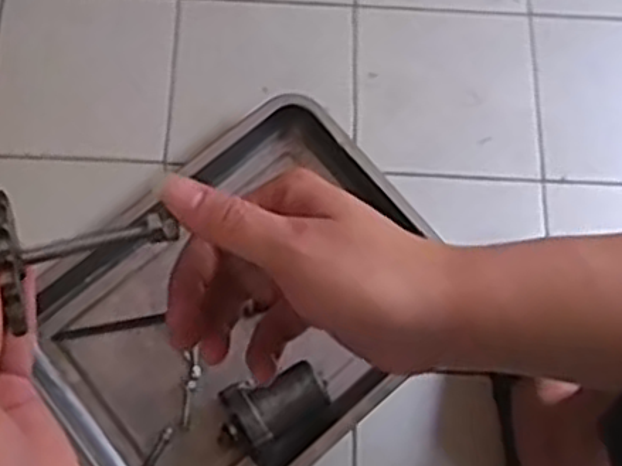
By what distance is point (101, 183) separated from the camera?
0.91 metres

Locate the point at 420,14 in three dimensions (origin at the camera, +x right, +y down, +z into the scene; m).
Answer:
(0.119, -0.243, 0.945)

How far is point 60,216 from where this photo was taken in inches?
35.61

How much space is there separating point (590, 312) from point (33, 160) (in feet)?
2.25

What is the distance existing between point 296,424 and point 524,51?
46.8cm

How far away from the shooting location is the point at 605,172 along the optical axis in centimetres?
93.3

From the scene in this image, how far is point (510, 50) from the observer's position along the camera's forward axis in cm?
94.7

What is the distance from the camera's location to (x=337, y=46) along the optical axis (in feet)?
3.10

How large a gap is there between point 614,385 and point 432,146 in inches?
23.02

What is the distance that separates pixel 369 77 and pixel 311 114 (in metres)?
0.10

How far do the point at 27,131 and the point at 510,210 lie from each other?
0.51 meters

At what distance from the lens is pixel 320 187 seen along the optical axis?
0.37 metres

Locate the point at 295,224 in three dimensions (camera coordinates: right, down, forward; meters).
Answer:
(-0.007, -0.005, 0.354)

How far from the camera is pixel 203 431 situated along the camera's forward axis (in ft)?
2.71

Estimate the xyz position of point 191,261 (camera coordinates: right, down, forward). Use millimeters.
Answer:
(-52, 11, 379)

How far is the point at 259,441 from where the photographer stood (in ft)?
2.58

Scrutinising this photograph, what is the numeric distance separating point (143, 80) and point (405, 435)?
0.44m

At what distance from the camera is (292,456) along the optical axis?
2.633 feet
